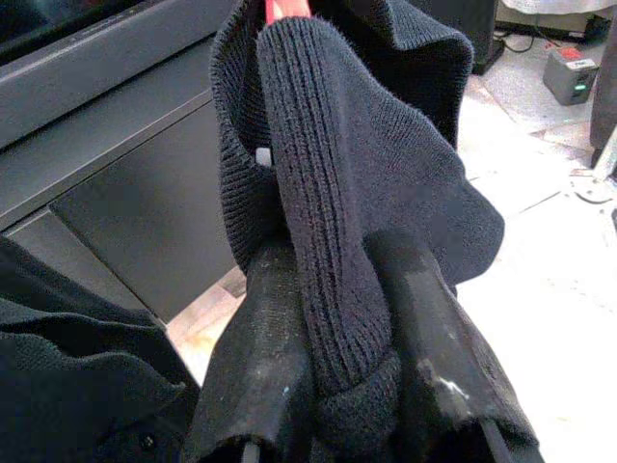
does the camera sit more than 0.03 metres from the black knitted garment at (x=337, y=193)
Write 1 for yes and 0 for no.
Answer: 1
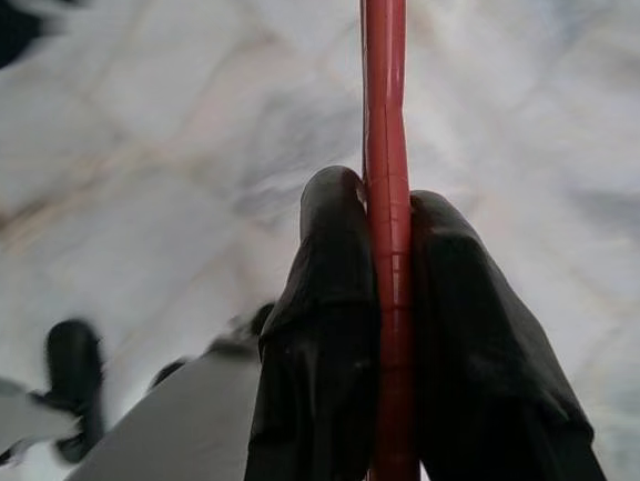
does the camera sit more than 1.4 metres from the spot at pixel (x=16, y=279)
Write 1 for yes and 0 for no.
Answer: 0
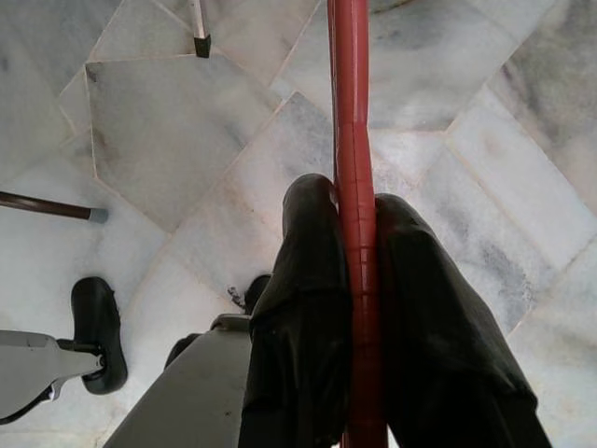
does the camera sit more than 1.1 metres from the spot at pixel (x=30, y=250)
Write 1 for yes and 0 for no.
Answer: 0
